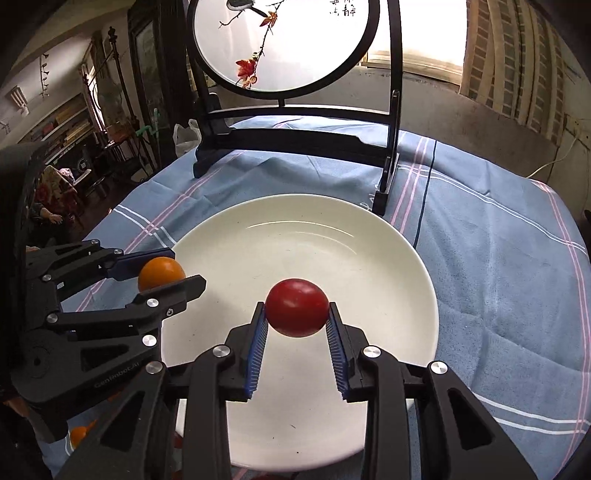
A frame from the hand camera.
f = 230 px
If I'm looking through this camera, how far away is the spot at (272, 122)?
I'd estimate 51.2cm.
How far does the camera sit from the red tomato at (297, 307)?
Depth: 10.3cm.
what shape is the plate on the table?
the plate is round.
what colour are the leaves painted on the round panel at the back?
the leaves are red.
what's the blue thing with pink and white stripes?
a tablecloth
